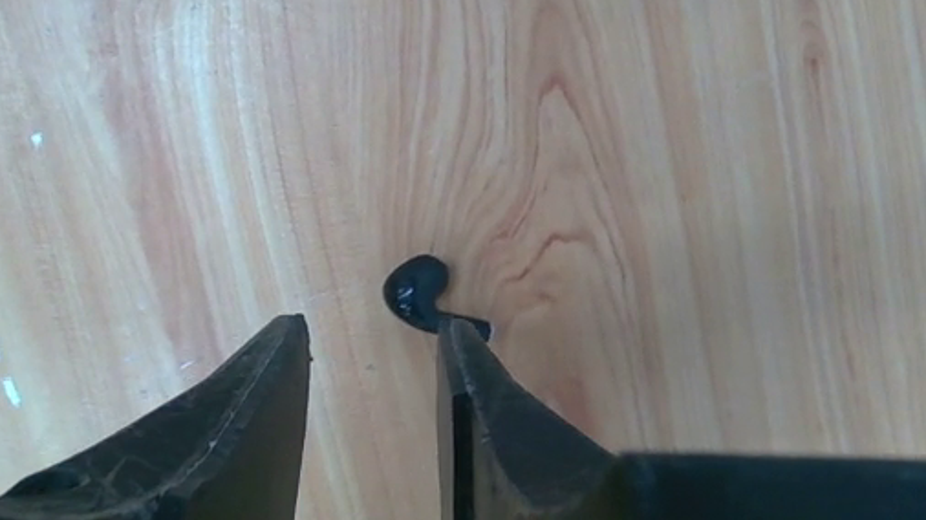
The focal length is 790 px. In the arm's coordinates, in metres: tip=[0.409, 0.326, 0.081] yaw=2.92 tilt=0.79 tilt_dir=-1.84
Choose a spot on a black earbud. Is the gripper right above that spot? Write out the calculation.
Black earbud: at (416, 292)
Spot straight below the gripper: (366, 292)
Gap right in the image ≈ 0.013 m
Gap up in the image ≈ 0.000 m
Image right, in the arm's axes = (cos(yaw), sin(yaw)) = (cos(2.92), sin(2.92)) = (-0.976, 0.220)
Image up, in the arm's axes = (-sin(yaw), cos(yaw)) = (-0.220, -0.976)
Move = gap right · image right + gap up · image up = 0.013 · (-0.976, 0.220) + 0.000 · (-0.220, -0.976) = (-0.013, 0.003) m
Goal = tip + move = (0.409, 0.326) + (-0.013, 0.003) = (0.396, 0.329) m
Distance to move = √((-0.013)² + 0.003²) = 0.013 m
Lined up (within 0.02 m)? 0.013 < 0.02, so yes
